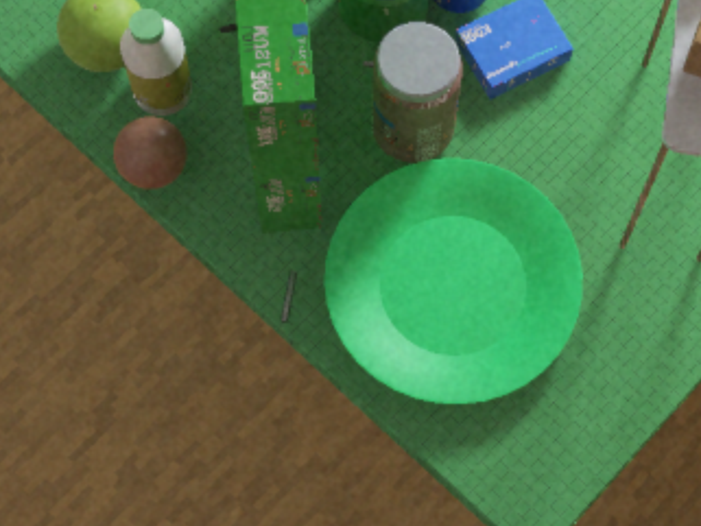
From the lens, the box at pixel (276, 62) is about 1.35 m away.
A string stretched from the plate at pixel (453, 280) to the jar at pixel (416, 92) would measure 0.20 m.
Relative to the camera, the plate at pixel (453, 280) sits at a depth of 1.59 m.
